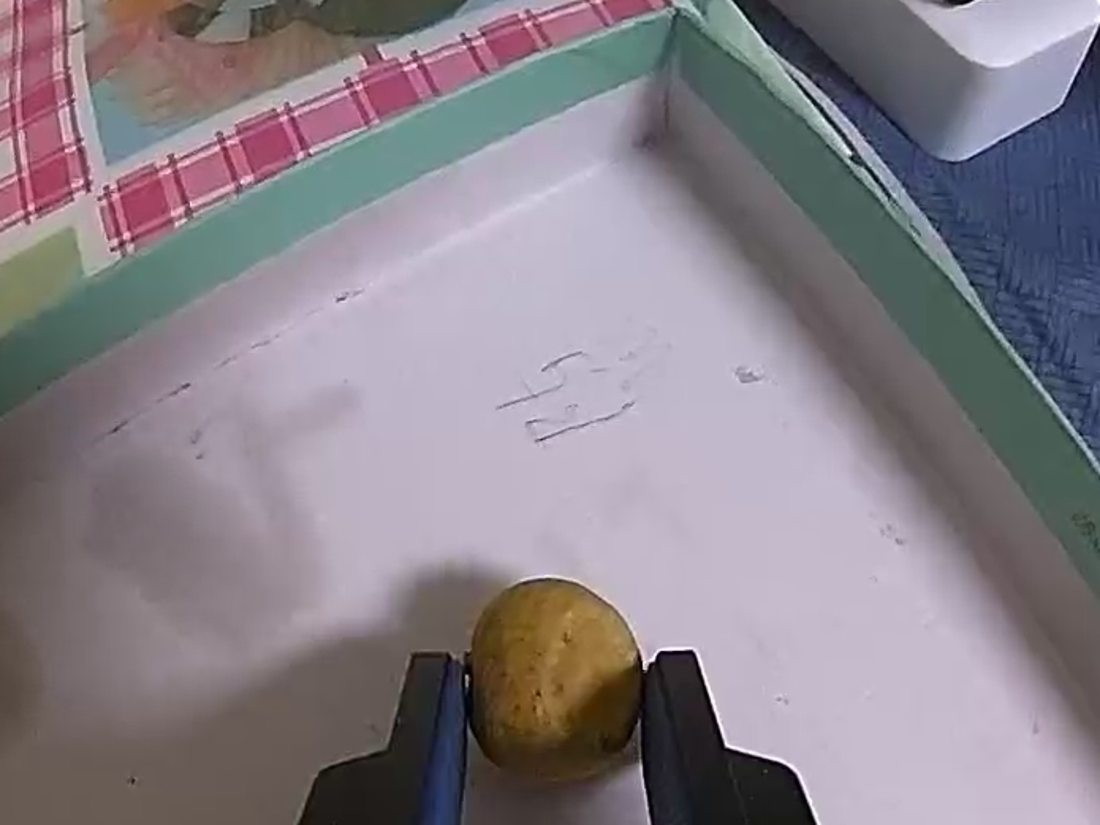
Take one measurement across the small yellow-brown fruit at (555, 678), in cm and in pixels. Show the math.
True size ≈ 2.6 cm
Edges: (555, 578), (555, 783)
Size in the image = 783 − 578 = 205 px
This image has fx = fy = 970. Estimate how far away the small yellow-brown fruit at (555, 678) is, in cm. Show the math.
Depth = focal length × true size / size in the image = 970 × 2.6 / 205 = 12.3 cm
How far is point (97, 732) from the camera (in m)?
0.138
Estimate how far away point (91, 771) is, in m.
0.136
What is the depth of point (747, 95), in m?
0.149
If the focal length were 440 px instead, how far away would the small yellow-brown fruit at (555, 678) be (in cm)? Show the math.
Depth = focal length × true size / size in the image = 440 × 2.6 / 205 = 5.6 cm
